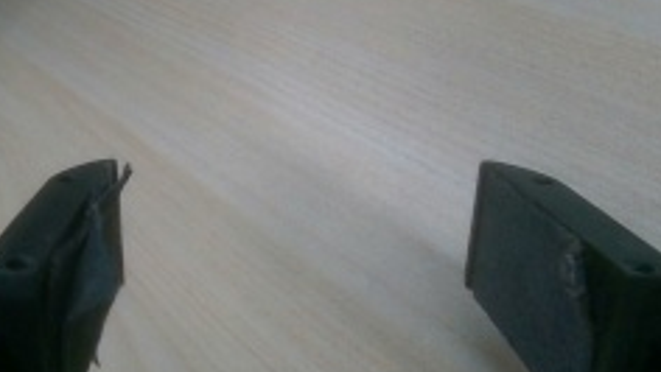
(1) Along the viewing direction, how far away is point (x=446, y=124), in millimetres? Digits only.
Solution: 151
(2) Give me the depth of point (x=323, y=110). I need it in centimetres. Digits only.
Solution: 16.3
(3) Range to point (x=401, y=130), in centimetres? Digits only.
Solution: 15.4
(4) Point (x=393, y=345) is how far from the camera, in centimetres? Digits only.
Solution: 13.4
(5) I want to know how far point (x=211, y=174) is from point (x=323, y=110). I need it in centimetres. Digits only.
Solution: 3.5
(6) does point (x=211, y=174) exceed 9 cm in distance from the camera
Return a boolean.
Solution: True
